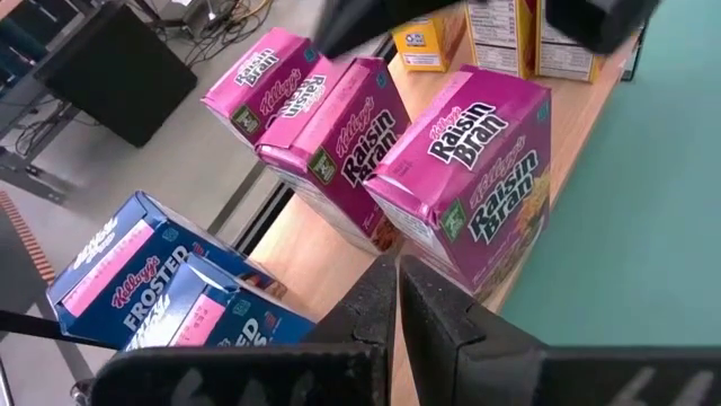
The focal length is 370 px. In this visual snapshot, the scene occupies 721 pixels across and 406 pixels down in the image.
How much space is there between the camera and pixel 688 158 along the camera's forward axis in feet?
0.856

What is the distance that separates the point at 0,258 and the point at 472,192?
309.8 cm

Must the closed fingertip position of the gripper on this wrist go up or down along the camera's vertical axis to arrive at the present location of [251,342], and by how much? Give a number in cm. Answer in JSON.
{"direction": "down", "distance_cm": 4.2}

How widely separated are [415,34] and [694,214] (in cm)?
24.1

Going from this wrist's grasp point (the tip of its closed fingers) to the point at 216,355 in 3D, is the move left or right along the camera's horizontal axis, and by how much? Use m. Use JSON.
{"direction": "left", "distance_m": 0.024}

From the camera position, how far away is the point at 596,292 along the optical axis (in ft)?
0.794

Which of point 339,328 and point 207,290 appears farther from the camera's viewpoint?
point 207,290

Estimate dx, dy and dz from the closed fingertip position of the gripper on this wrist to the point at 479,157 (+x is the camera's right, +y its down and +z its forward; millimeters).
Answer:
(32, -37, 25)

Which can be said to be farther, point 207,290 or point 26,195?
point 26,195

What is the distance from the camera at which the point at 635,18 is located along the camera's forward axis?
119 millimetres

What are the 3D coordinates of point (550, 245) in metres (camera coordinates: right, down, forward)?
(0.138, 0.029, 0.268)

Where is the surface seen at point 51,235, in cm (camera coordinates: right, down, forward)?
(-188.5, 17.3, 217.6)

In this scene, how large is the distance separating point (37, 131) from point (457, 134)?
3.061 metres

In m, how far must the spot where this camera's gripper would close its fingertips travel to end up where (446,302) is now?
0.037

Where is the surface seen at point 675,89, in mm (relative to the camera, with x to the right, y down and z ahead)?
(250, -94, 290)

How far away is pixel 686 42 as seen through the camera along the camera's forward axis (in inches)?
12.04

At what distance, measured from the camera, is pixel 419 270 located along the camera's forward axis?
0.304 ft

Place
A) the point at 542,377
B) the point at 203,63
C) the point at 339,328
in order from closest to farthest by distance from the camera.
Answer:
the point at 542,377
the point at 339,328
the point at 203,63

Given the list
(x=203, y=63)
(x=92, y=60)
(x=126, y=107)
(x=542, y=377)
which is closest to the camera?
(x=542, y=377)

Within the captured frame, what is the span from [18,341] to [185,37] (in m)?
2.216

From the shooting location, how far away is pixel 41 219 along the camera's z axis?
7.629ft

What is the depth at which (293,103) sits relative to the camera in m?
0.186

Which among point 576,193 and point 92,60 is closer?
point 576,193

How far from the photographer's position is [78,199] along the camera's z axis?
226.3cm

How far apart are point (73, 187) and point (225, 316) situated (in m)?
2.876

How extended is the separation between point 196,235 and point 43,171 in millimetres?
3274

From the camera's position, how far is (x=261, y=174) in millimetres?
1705
